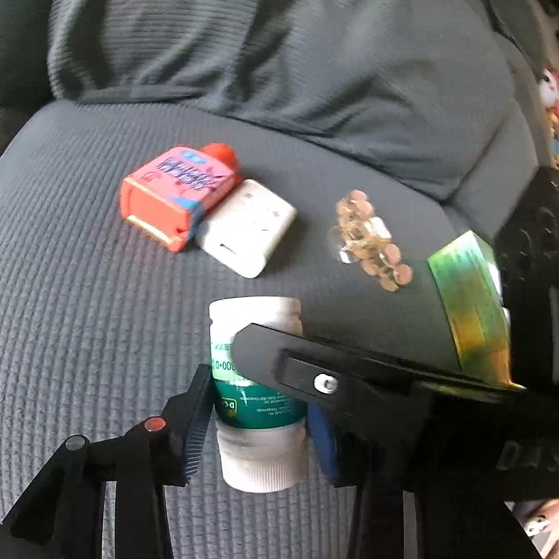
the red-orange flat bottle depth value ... 13.5 centimetres
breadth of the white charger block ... 4.2 centimetres
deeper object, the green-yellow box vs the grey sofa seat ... The green-yellow box
